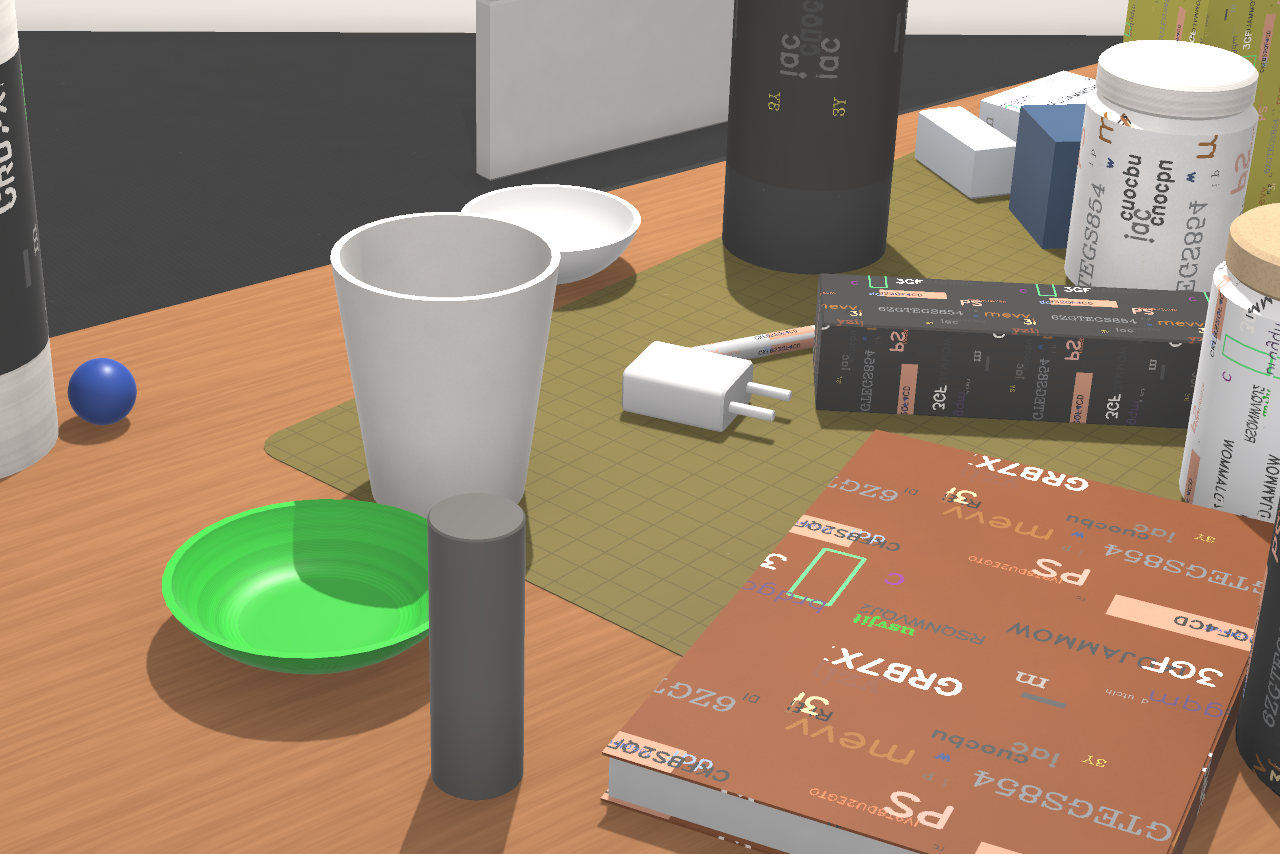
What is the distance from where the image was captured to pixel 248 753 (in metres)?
0.640

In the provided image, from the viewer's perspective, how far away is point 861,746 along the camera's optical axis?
2.044 ft

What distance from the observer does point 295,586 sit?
71.6 cm

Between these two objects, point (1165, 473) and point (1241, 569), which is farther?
point (1165, 473)

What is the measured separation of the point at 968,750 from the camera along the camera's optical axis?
623mm

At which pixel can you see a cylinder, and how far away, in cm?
(476, 644), 59.8 cm

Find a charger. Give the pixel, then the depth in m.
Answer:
(694,387), 0.826 m

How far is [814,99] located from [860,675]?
0.353m

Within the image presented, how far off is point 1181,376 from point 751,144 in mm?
226

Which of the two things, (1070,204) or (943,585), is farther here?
(1070,204)

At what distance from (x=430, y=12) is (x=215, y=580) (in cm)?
299.8

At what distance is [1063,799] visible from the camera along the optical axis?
1.980 feet

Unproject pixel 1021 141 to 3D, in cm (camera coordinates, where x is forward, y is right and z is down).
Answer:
(102.8, 18.1, -13.5)

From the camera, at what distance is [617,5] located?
9.970ft

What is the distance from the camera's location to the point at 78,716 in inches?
25.75

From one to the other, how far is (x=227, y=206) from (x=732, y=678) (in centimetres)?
235.3

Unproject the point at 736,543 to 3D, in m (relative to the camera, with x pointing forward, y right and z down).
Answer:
(0.757, 0.034, 0.041)

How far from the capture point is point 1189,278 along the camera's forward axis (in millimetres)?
930

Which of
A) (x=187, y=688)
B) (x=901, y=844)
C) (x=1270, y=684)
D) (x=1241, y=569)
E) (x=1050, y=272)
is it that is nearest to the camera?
(x=901, y=844)
